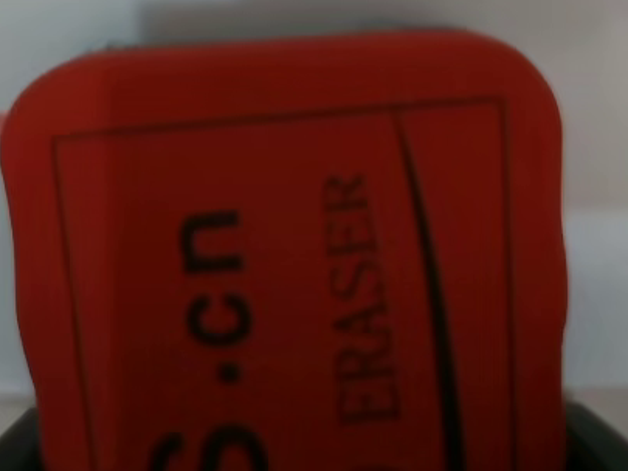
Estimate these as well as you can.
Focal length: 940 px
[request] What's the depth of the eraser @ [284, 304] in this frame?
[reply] Depth: 3.4 inches.
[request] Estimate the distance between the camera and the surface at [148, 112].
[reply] Around 3.2 inches.
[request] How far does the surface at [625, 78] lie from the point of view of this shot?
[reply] The surface at [625, 78] sits about 4.1 inches away.
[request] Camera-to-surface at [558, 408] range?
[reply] Looks like 3.6 inches.
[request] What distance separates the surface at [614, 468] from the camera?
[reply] Somewhere near 3.5 inches.
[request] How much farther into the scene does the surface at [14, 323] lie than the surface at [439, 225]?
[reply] About 0.8 inches.
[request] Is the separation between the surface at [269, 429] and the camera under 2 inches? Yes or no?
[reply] no
